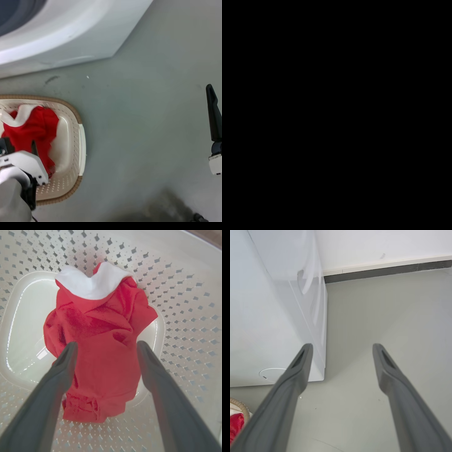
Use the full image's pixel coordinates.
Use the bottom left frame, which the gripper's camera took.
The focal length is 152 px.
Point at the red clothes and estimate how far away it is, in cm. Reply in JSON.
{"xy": [99, 323], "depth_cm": 18.8}
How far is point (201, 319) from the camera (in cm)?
18.0
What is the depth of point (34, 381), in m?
0.247
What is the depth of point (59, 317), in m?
0.189
